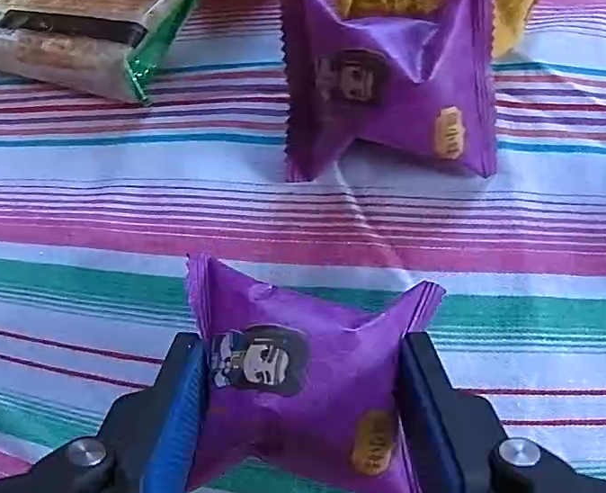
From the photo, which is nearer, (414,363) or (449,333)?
(414,363)

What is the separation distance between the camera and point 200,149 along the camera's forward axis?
0.565 ft

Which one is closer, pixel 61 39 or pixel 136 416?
pixel 136 416

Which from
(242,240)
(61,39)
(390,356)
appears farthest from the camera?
(61,39)

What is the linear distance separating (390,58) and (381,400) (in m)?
0.079

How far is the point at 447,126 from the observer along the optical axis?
134 mm

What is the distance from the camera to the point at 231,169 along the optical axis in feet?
0.552

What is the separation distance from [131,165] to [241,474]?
0.339 feet

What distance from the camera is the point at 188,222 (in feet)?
0.537

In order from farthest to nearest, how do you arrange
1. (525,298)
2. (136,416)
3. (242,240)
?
(242,240)
(525,298)
(136,416)

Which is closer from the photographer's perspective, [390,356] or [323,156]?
[390,356]

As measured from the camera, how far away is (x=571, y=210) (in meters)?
0.144

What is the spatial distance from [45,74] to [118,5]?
39 millimetres

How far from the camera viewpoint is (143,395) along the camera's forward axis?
9.6 cm

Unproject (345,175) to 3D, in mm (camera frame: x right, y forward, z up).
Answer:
(13, 161, 21)

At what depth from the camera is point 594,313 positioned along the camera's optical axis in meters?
0.132

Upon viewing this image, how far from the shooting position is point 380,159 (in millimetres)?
161

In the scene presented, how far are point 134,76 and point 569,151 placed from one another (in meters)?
0.144

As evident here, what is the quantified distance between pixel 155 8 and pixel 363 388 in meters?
0.146

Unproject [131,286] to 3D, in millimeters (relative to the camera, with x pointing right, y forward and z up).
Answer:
(-51, 159, -12)

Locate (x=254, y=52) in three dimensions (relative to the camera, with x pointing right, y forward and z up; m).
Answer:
(-0.017, 0.185, 0.068)

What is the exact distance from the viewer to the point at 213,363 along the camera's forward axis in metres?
0.116

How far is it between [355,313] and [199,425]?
1.65 inches
